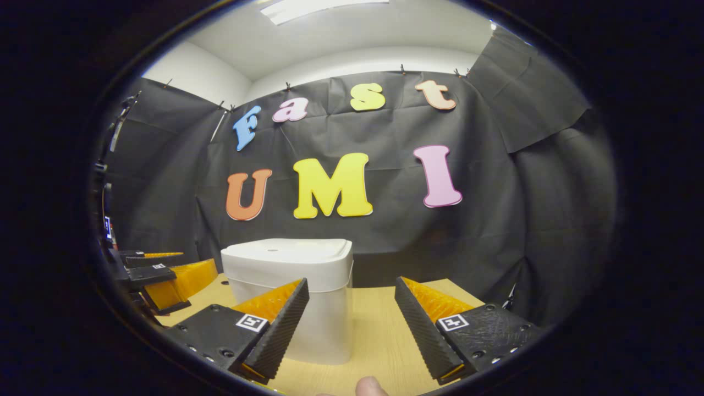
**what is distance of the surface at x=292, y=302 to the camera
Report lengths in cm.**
~9.7 cm

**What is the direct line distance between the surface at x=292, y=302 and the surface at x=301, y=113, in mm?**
~1053 mm

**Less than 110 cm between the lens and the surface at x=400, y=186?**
yes

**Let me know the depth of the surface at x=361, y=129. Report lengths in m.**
~0.767 m

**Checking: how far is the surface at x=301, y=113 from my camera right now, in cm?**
~85.8 cm

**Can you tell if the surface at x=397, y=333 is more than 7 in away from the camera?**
yes

